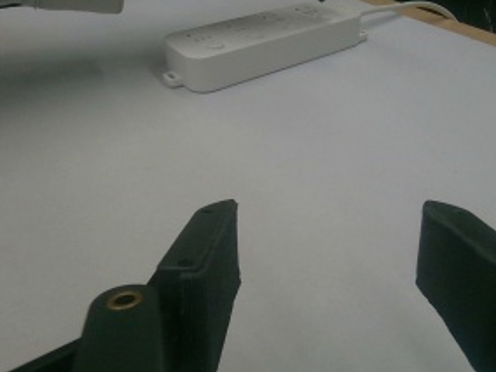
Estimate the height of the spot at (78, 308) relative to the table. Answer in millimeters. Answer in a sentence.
Relative to the table, the height of the spot at (78, 308) is 0 mm.
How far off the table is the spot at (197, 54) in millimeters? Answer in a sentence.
Relative to the table, the height of the spot at (197, 54) is 29 mm.
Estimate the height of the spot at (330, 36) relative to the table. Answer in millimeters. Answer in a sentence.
Measured up from the table, the spot at (330, 36) is at 18 mm.
